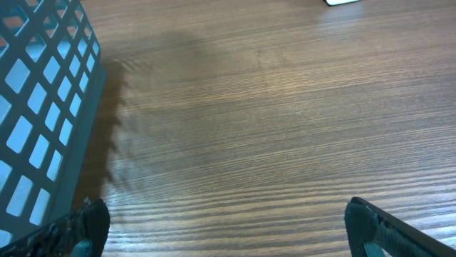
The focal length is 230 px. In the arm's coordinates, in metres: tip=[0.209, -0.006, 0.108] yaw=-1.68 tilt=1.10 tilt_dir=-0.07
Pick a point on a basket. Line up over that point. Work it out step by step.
Basket: at (43, 128)
Spot straight below the gripper: below the image
Error right in the image ≈ -0.160 m
Error up in the image ≈ 0.084 m
Image right, in the arm's axes = (cos(yaw), sin(yaw)) = (cos(-1.68), sin(-1.68)) = (-0.109, -0.994)
Image up, in the arm's axes = (-sin(yaw), cos(yaw)) = (0.994, -0.109)
Move = error right × image right + error up × image up = -0.160 × (-0.109, -0.994) + 0.084 × (0.994, -0.109) = (0.101, 0.150) m
Goal = tip + move = (0.209, -0.006) + (0.101, 0.150) = (0.310, 0.144) m
Distance to move = √(0.101² + 0.150²) = 0.181 m
Lined up to begin with (within 0.02 m)? 0.181 ≥ 0.02, so no
